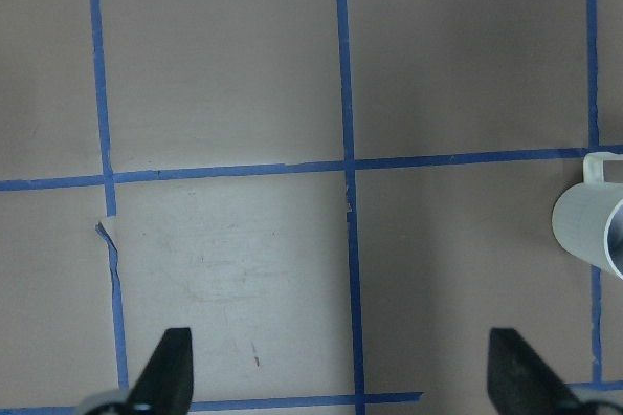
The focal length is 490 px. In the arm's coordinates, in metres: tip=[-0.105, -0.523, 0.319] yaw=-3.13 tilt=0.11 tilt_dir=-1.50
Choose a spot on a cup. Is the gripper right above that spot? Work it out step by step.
Cup: at (591, 215)
Spot straight below the gripper: (316, 220)
Error right in the picture: about 0.231 m
Error up in the picture: about 0.007 m
Picture right, in the arm's axes = (cos(yaw), sin(yaw)) = (cos(-3.13), sin(-3.13)) = (-1.000, -0.012)
Picture up, in the arm's axes = (-sin(yaw), cos(yaw)) = (0.012, -1.000)
Move = error right * picture right + error up * picture up = 0.231 * (-1.000, -0.012) + 0.007 * (0.012, -1.000) = (-0.231, -0.010) m
Target = tip + move = (-0.105, -0.523) + (-0.231, -0.010) = (-0.336, -0.533) m
Distance to move = sqrt((-0.231)^2 + (-0.010)^2) = 0.231 m
Lined up (within 0.02 m)? 0.231 >= 0.02, so no
